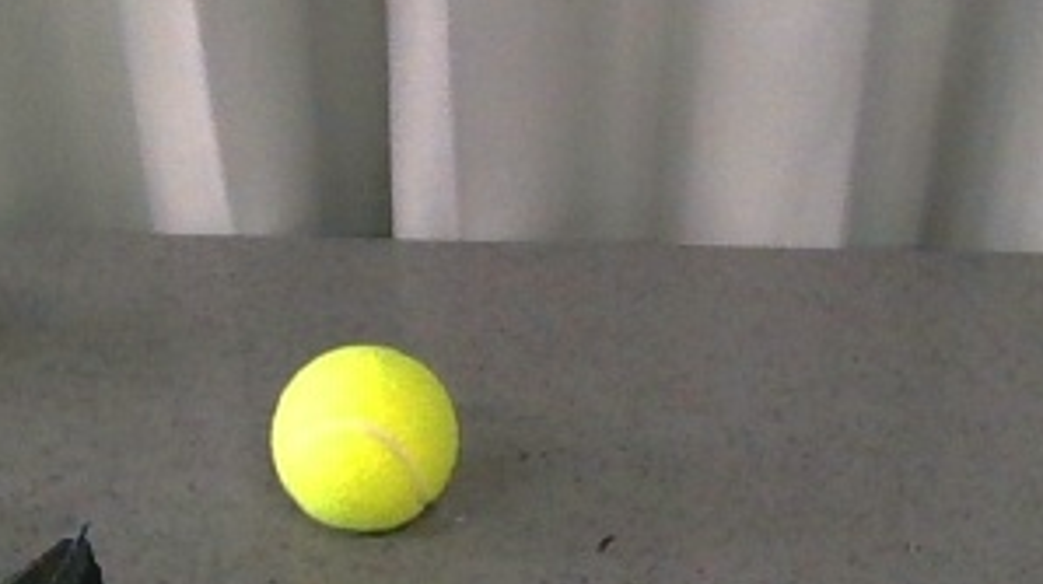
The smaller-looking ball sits 49.0 centimeters from the camera.
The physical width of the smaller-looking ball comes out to 6.8 centimeters.
